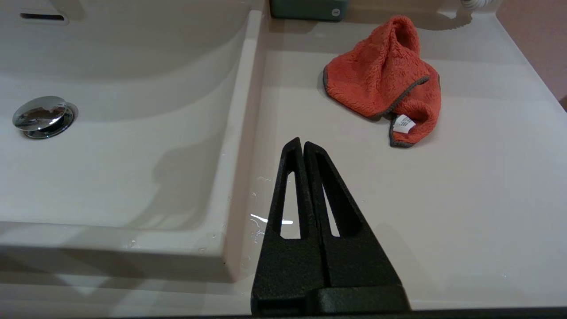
Farther one, the counter @ 442,213 or the towel @ 379,79?

That would be the towel.

Camera-to-pixel 8,74 range?

The depth is 16.9 in.

Pixel 486,155 — depth?

It's about 11.3 in away.

